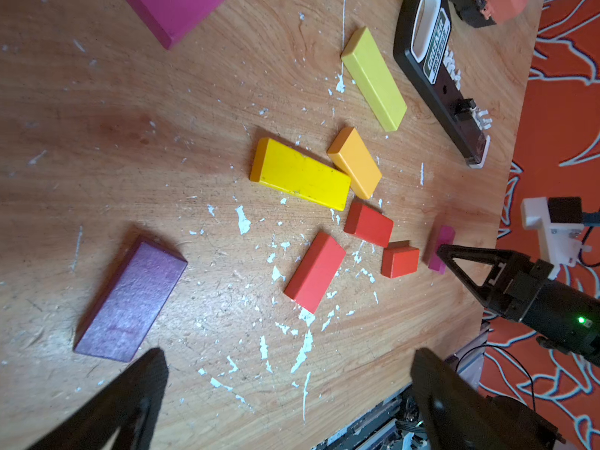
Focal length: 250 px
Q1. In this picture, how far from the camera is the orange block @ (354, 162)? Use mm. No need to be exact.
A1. Its depth is about 224 mm.

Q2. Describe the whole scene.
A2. Colourful rectangular blocks in purple, yellow, orange and red are scattered over a worn wooden tabletop. A black robotic gripper reaches in from the right toward a small magenta block, and a black device with white parts lies near the top. Beyond the table edge is an orange-red patterned surface with pale and dark lines.

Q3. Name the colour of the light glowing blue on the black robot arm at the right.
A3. The light is green, not blue.

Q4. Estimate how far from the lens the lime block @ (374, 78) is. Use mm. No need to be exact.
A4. The lime block @ (374, 78) sits about 223 mm away.

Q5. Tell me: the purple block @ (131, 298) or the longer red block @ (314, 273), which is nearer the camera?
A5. The purple block is closer.

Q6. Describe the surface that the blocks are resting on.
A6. The blocks are on a worn brown wooden tabletop with scratches and pale, chipped patches.

